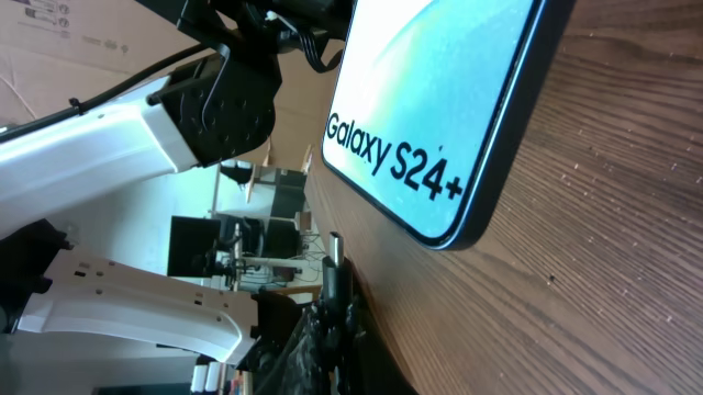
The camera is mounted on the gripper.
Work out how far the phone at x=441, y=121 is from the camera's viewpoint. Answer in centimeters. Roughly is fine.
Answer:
7 centimeters
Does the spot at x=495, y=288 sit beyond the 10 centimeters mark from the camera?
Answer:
yes
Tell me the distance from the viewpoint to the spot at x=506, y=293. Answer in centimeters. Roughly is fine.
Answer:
28 centimeters
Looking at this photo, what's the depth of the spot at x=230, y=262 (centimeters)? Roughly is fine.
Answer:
348 centimeters
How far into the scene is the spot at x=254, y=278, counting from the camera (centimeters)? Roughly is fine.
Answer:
378 centimeters
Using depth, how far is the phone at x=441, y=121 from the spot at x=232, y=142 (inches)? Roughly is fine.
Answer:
8 inches
